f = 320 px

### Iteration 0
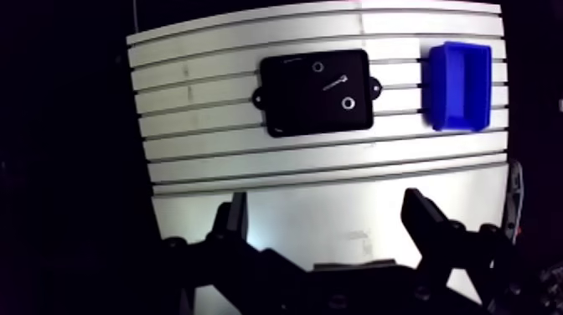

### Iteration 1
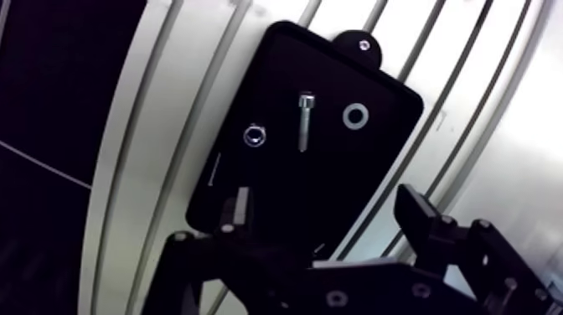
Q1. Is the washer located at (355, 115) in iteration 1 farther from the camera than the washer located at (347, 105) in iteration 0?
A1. no


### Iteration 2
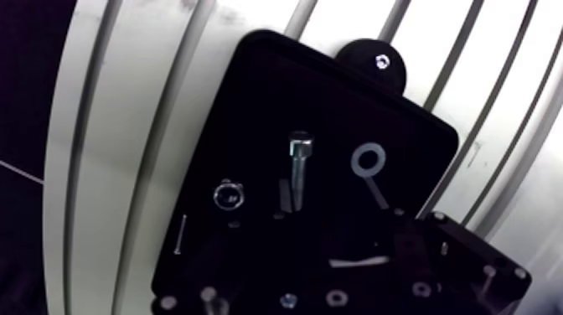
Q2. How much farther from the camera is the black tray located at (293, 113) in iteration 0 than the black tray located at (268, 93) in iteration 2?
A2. 42.6 centimetres

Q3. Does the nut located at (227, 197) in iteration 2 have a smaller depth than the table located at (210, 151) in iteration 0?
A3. yes

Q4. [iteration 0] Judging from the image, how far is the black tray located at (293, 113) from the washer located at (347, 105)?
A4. 10.3 centimetres

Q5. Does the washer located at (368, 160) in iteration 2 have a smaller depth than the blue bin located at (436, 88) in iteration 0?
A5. yes

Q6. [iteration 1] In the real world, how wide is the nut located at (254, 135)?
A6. 1.9 centimetres

